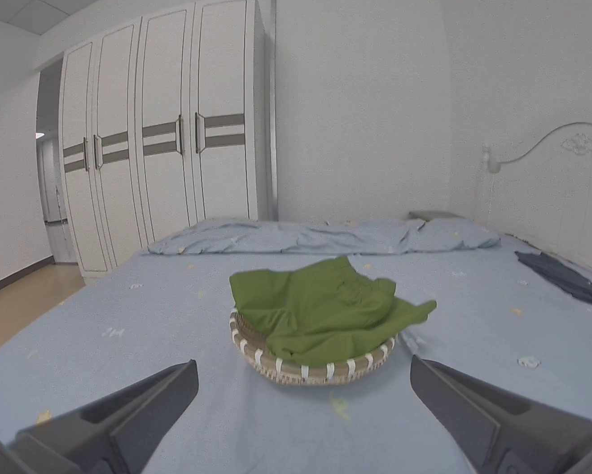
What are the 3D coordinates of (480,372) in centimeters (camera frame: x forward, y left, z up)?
(27.7, -30.0, -21.9)

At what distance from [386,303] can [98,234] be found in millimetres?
1992

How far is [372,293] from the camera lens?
1.175 ft

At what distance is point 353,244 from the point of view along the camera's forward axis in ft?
2.948

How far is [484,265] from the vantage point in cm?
70.1

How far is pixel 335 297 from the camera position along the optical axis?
40.7 cm

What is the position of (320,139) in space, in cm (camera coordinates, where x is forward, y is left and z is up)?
(178.8, -19.0, 77.9)

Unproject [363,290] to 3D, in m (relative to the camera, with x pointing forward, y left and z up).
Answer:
(0.408, -0.123, -0.096)

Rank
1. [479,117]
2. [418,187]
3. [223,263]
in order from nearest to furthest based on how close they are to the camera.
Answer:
[223,263] < [479,117] < [418,187]

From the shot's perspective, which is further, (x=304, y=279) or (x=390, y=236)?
(x=390, y=236)

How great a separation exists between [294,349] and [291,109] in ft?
6.152

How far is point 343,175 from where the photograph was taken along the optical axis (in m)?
1.852

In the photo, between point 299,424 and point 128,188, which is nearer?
point 299,424

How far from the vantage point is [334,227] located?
3.778ft

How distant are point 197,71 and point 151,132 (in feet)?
1.547

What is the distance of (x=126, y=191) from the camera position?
1376 mm

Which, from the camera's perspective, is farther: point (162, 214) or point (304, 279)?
point (162, 214)

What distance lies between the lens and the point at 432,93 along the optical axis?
5.424 feet

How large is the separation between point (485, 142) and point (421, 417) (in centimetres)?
183.8

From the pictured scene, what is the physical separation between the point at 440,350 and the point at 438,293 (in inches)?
9.50

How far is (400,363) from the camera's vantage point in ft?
1.072

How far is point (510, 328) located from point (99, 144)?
2.238 metres

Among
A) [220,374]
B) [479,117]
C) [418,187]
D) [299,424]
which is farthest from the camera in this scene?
[418,187]
